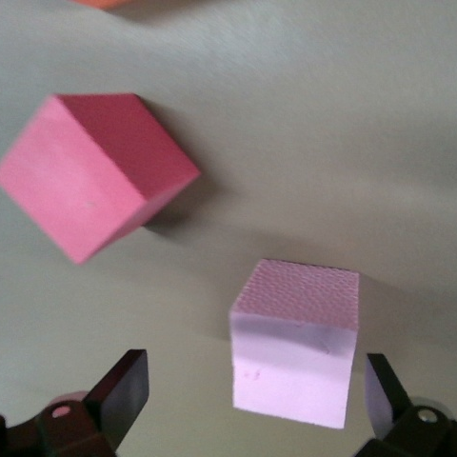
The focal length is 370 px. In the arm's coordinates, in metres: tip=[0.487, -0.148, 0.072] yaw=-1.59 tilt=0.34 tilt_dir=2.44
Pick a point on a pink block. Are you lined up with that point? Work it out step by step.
Pink block: at (296, 357)
Spot straight below the gripper: (266, 348)
Gap right in the picture ≈ 0.015 m
Gap up in the picture ≈ -0.003 m
Picture right, in the arm's axes = (cos(yaw), sin(yaw)) = (cos(-1.59), sin(-1.59)) = (-0.019, -1.000)
Picture up, in the arm's axes = (-sin(yaw), cos(yaw)) = (1.000, -0.019)
Move = gap right × picture right + gap up × picture up = 0.015 × (-0.019, -1.000) + (-0.003) × (1.000, -0.019) = (-0.003, -0.015) m
Goal = tip + move = (0.487, -0.148) + (-0.003, -0.015) = (0.484, -0.163) m
Distance to move = √((-0.003)² + (-0.015)²) = 0.015 m
Lined up (within 0.02 m)? 0.015 < 0.02, so yes
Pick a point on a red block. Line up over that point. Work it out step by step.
Red block: at (92, 172)
Spot straight below the gripper: (266, 348)
Gap right in the picture ≈ -0.078 m
Gap up in the picture ≈ 0.085 m
Picture right, in the arm's axes = (cos(yaw), sin(yaw)) = (cos(-1.59), sin(-1.59)) = (-0.019, -1.000)
Picture up, in the arm's axes = (-sin(yaw), cos(yaw)) = (1.000, -0.019)
Move = gap right × picture right + gap up × picture up = -0.078 × (-0.019, -1.000) + 0.085 × (1.000, -0.019) = (0.086, 0.076) m
Goal = tip + move = (0.487, -0.148) + (0.086, 0.076) = (0.573, -0.072) m
Distance to move = √(0.086² + 0.076²) = 0.115 m
Lined up already (within 0.02 m)? 0.115 ≥ 0.02, so no
